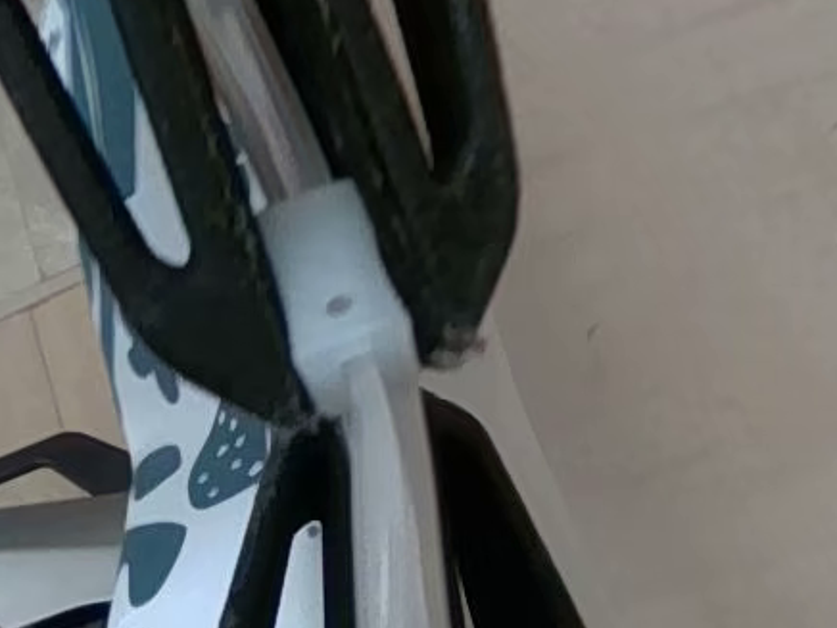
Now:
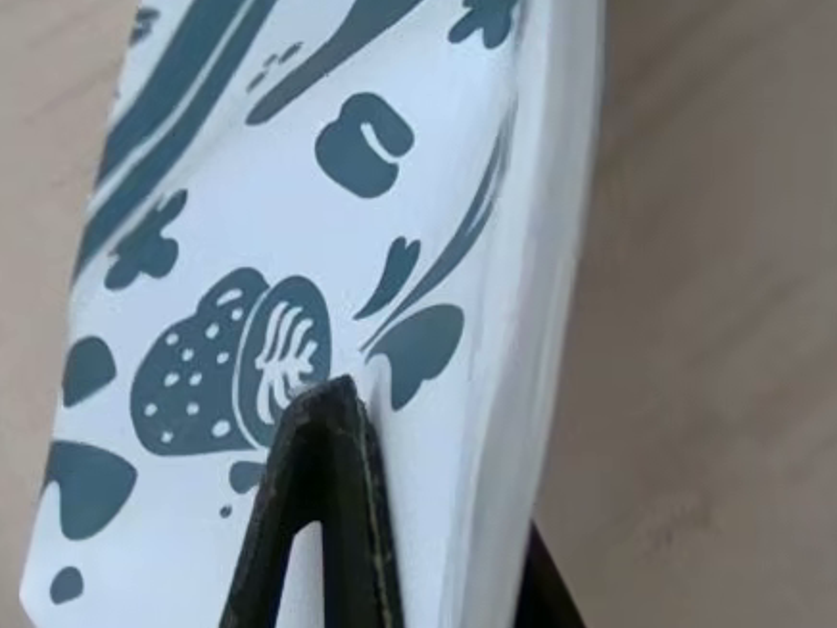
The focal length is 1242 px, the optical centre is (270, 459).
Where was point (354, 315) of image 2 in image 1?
out of view
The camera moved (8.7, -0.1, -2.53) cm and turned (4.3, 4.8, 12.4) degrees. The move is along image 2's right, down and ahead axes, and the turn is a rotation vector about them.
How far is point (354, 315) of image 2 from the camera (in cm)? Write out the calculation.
Match in image 1: out of view, so can't triangulate
Depth: about 13.0 cm
